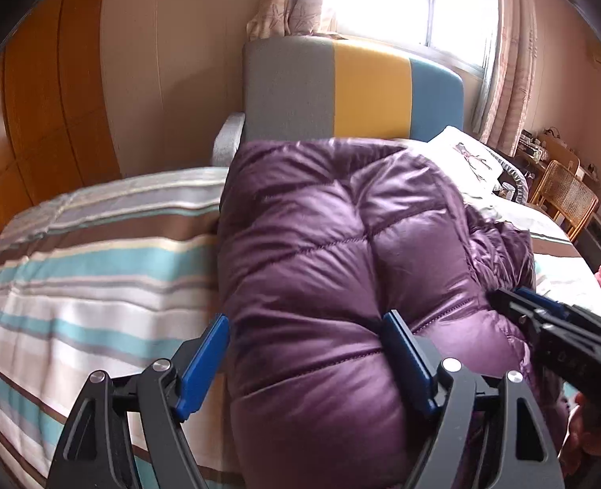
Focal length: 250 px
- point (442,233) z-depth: 14.8 centimeters
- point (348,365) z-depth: 9.5 centimeters
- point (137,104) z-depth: 99.8 centimeters
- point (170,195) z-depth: 33.5 centimeters
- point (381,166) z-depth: 19.0 centimeters
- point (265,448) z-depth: 7.7 centimeters
